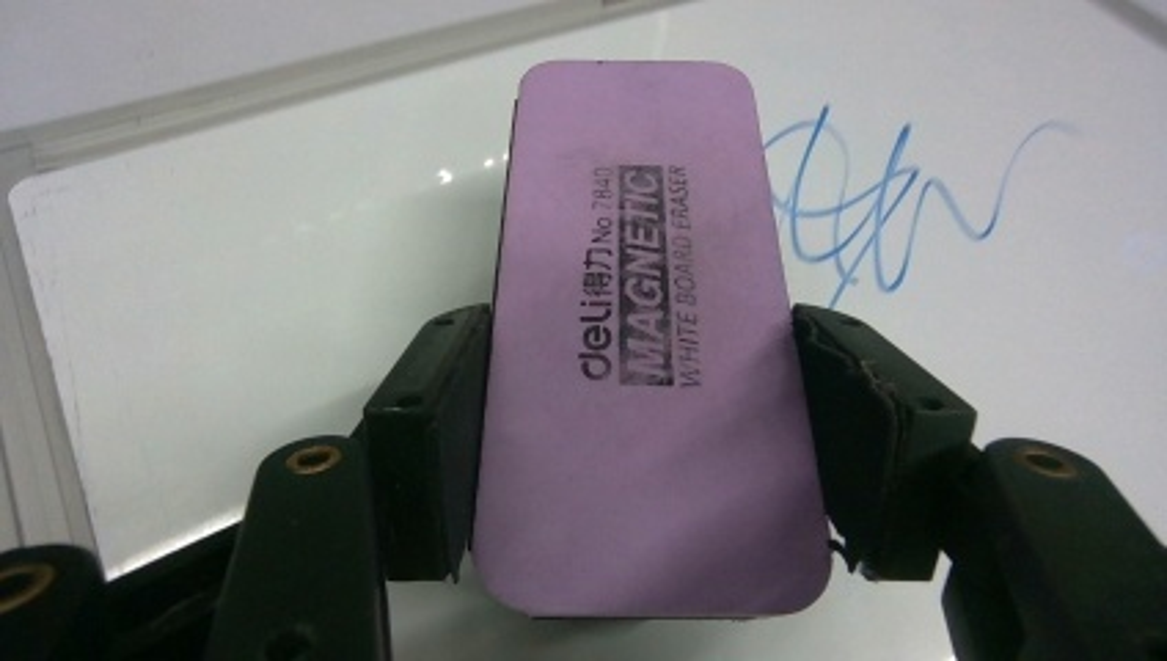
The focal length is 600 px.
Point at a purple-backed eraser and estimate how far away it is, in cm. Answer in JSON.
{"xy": [650, 519], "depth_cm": 8.3}
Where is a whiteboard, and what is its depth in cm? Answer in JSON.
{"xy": [249, 252], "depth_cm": 15.3}
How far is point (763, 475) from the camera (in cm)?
8.5
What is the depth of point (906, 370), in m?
0.078
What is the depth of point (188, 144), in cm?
16.7
